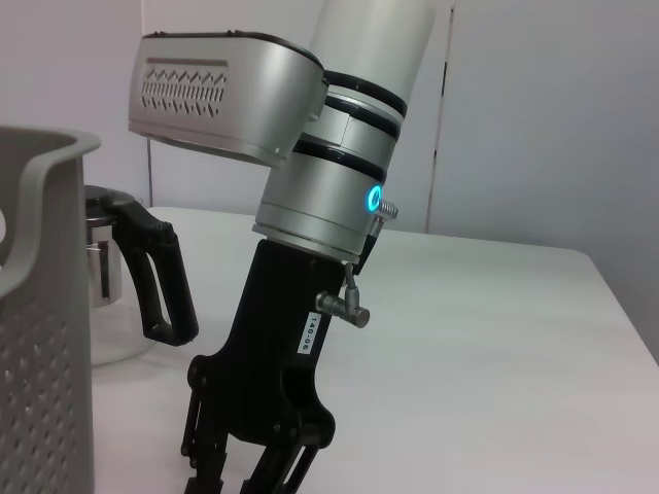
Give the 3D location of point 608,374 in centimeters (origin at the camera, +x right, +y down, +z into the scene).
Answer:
(23.0, 9.9, 51.2)

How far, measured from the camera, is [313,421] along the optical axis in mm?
289

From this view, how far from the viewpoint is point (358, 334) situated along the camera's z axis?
54.9 cm

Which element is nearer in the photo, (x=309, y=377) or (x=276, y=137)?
(x=276, y=137)

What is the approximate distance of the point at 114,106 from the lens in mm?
827

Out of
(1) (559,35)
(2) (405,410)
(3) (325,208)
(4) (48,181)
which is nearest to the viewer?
(4) (48,181)

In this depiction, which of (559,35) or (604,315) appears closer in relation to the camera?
(604,315)

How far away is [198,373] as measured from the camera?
31.1cm

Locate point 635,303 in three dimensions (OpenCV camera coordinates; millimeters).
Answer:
(420, 69, 850)

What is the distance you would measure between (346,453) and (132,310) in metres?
0.258

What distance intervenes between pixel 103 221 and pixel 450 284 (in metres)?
0.376

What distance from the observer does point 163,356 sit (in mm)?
493

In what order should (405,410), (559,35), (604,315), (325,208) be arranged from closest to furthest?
(325,208)
(405,410)
(604,315)
(559,35)

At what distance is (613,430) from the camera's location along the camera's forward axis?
0.436 meters

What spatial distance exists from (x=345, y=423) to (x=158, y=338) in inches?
6.08

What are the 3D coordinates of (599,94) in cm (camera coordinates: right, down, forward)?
(33.6, -19.1, 76.9)

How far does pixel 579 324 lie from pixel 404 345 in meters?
0.185

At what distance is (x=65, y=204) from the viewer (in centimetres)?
25.5

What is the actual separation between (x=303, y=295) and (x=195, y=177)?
0.630m

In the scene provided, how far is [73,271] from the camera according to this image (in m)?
0.274

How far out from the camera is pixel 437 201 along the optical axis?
84.2 cm

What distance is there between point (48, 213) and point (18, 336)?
0.047m

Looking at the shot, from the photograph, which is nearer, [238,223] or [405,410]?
[405,410]
